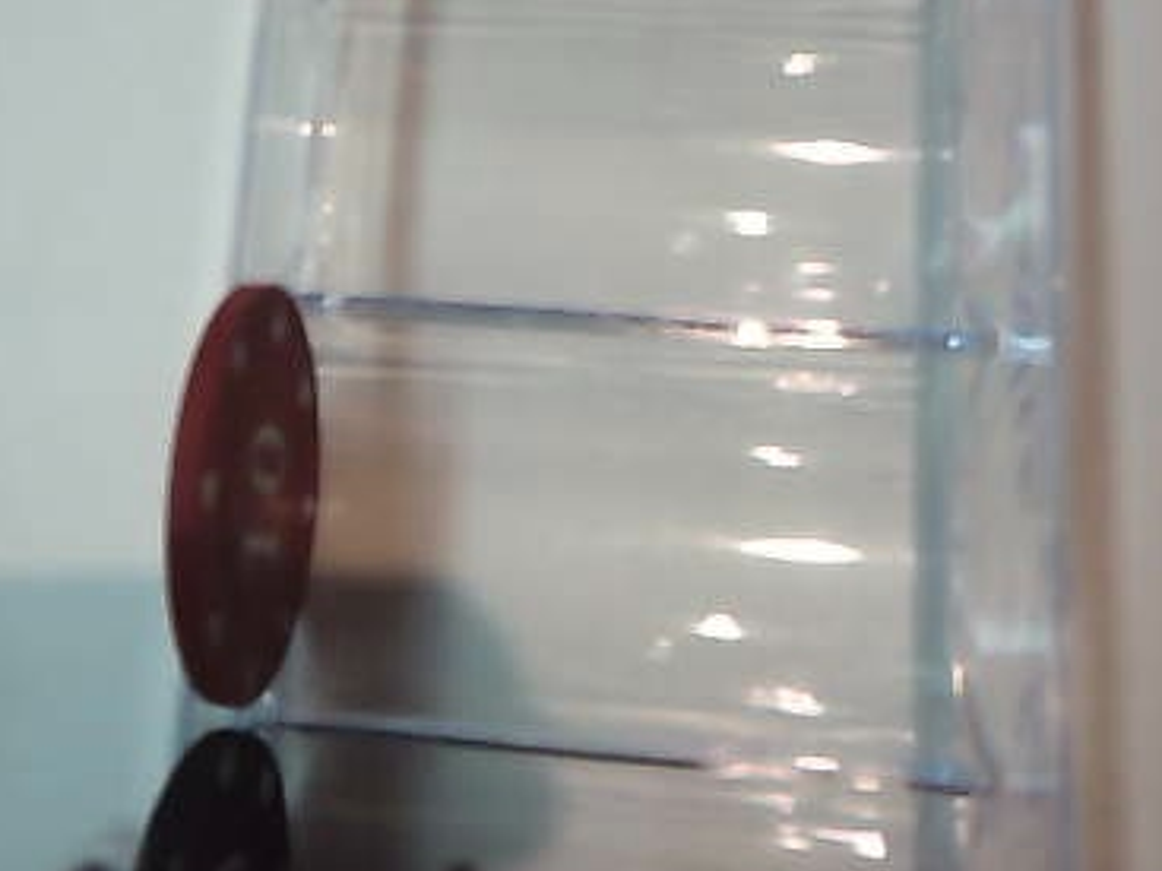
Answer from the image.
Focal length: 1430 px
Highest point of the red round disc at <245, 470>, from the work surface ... 0.039 metres
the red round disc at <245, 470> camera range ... 0.126 metres
